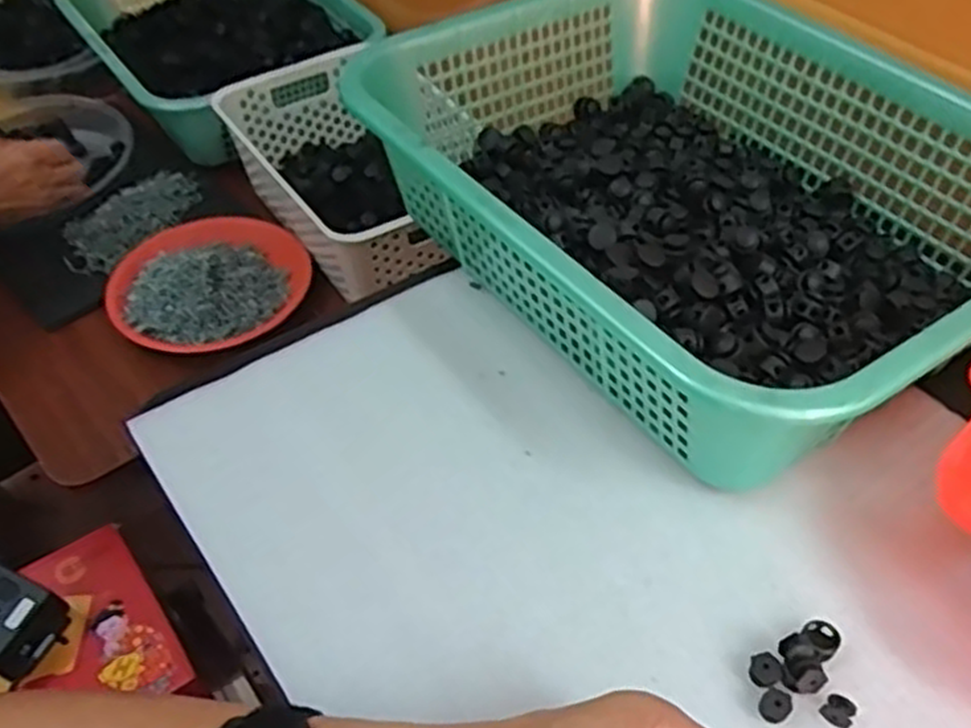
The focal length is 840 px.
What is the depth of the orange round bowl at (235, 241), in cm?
84.0
